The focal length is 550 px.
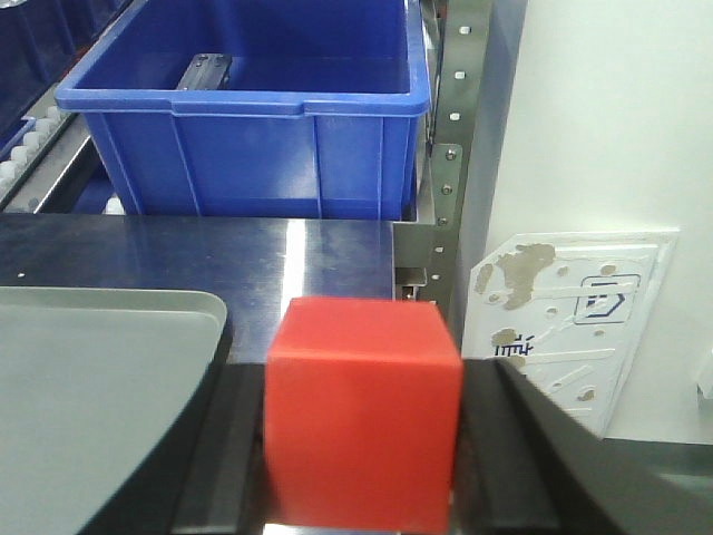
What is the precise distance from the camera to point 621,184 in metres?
0.817

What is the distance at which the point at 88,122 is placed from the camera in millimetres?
544

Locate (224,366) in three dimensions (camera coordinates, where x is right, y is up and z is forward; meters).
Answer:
(-0.023, -0.021, 0.099)

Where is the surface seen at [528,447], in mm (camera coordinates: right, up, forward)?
(25, -29, 80)

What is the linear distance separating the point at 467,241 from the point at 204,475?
899mm

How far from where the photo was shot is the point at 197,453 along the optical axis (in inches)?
3.03

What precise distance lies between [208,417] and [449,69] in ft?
2.051

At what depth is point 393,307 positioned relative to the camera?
0.109m

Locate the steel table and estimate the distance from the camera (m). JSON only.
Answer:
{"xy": [312, 256], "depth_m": 0.538}

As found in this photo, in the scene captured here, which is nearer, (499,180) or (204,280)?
(204,280)

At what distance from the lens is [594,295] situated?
931mm

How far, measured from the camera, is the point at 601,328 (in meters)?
0.971

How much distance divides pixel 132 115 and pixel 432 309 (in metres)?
0.501

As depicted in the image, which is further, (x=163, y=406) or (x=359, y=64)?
(x=359, y=64)

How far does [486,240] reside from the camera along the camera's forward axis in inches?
34.47

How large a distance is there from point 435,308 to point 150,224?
531mm

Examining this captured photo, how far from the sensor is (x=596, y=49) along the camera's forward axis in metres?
0.709

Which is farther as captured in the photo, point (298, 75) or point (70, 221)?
point (298, 75)
